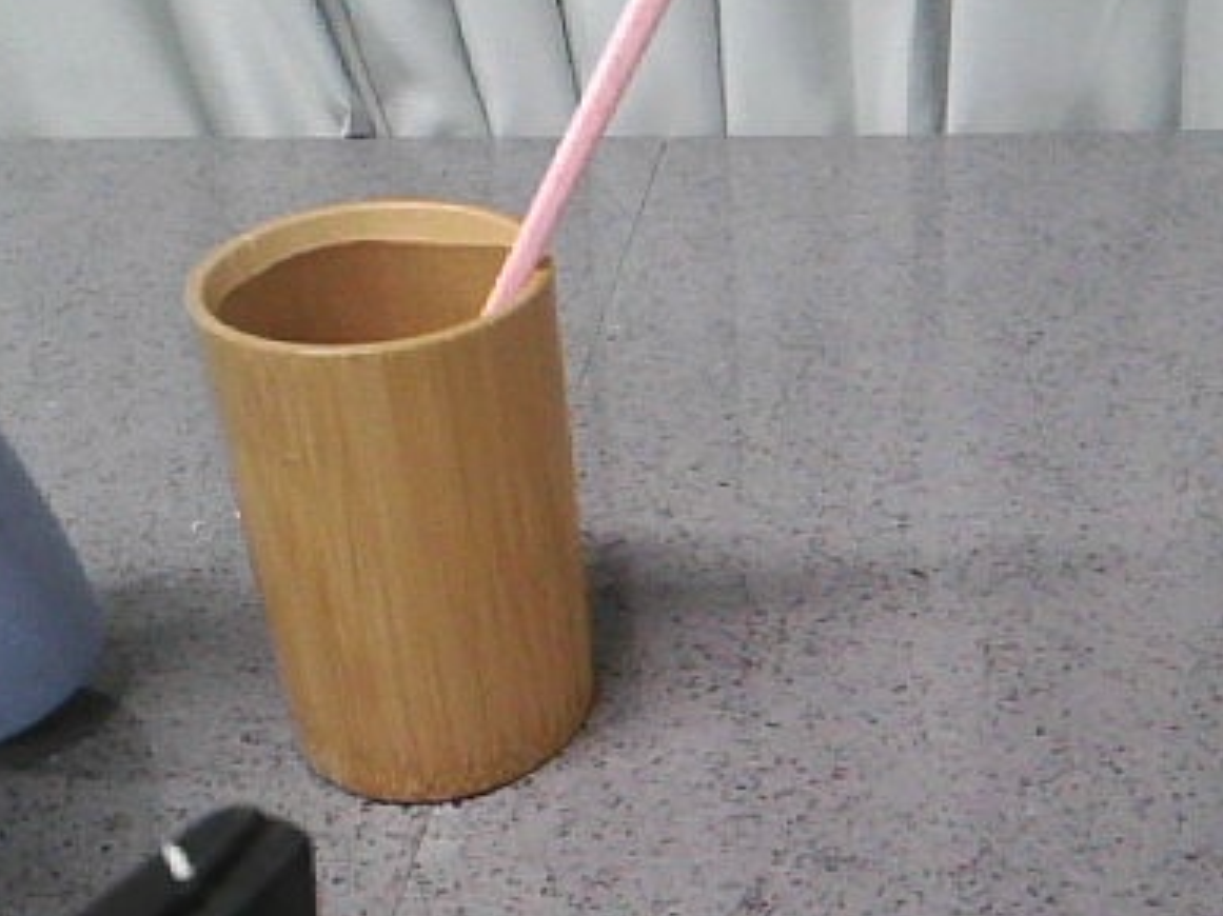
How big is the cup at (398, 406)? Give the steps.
Actual size ≈ 15.0 cm
Opposite edges: (347, 202), (493, 784)
Size in pixels = sqrt((493 - 347)^2 + (784 - 202)^2) = 600 px
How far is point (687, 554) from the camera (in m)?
0.482
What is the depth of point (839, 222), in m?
0.686
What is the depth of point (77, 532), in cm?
50.8
